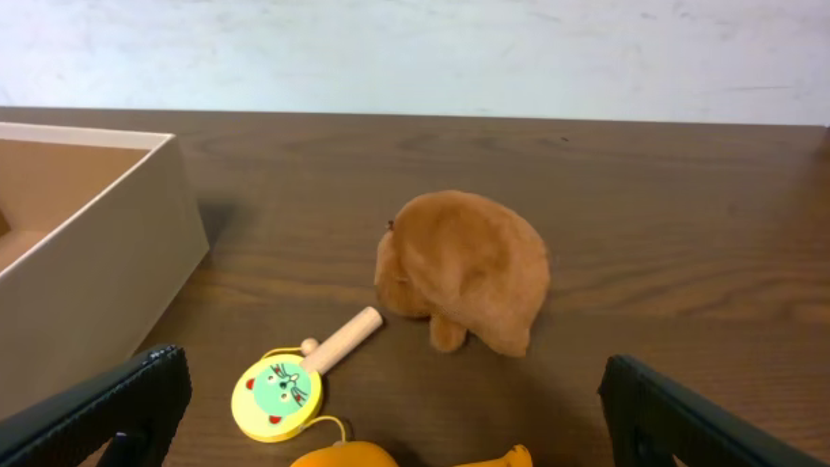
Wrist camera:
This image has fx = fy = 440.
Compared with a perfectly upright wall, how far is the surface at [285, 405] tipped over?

84 degrees

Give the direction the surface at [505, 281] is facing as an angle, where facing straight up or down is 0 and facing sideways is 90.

61 degrees

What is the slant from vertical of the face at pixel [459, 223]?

59 degrees

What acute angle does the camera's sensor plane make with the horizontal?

53 degrees

